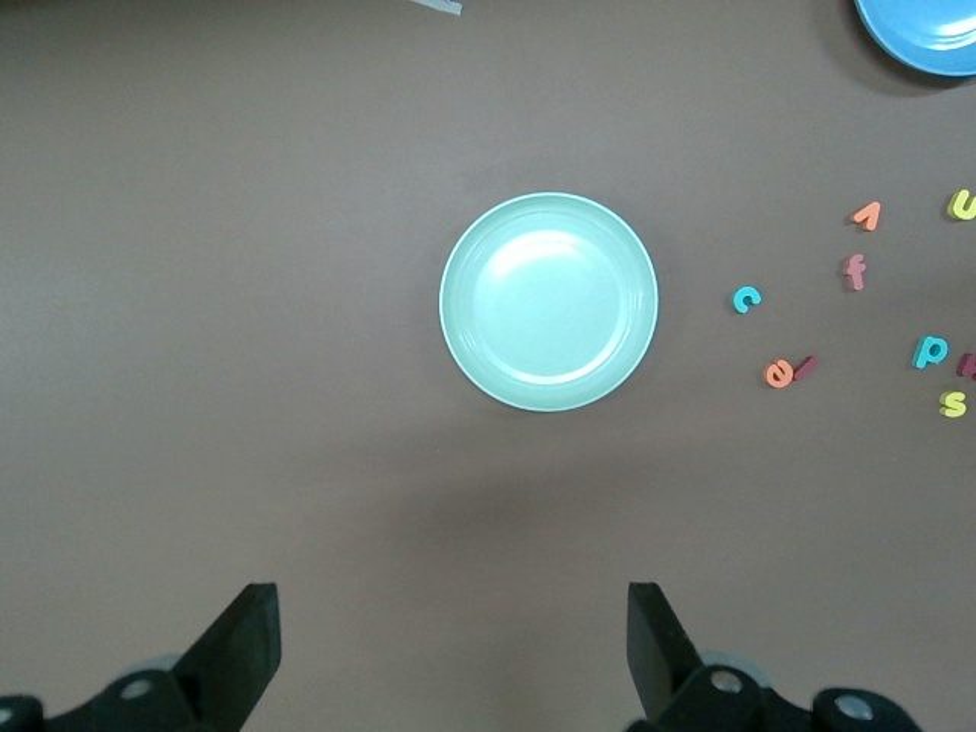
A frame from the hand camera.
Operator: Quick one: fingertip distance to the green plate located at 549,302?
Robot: The gap is 40.9 cm.
